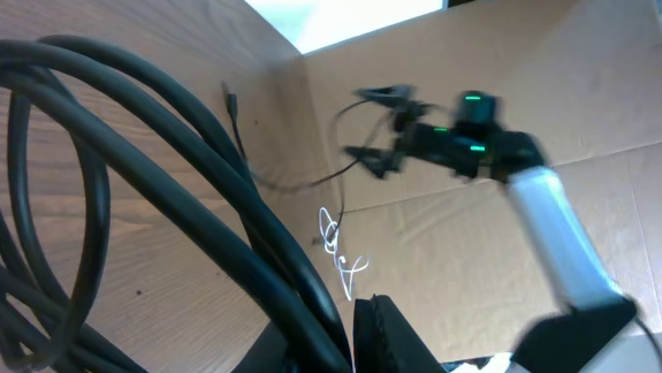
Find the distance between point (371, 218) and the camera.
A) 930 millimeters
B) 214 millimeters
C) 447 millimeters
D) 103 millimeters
A) 930 millimeters
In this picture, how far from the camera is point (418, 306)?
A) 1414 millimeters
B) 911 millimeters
B) 911 millimeters
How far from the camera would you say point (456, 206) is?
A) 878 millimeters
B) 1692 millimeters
A) 878 millimeters
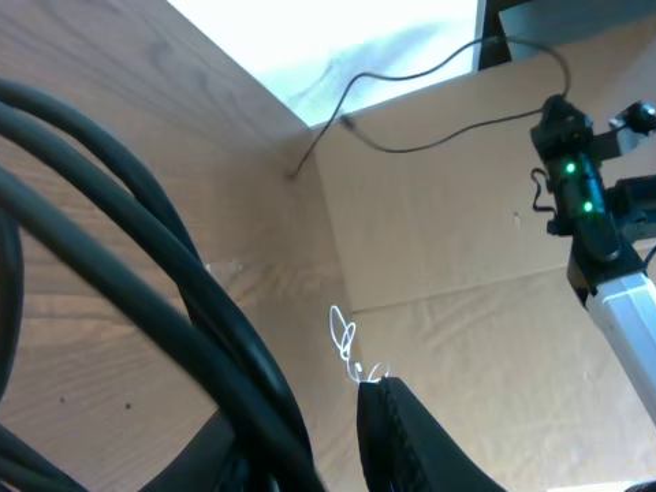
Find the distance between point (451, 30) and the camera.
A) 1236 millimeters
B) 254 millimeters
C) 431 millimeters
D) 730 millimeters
D) 730 millimeters
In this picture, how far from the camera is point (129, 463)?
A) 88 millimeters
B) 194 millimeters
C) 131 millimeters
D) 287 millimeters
D) 287 millimeters
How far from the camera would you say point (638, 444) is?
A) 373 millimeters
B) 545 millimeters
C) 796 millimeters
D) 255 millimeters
C) 796 millimeters
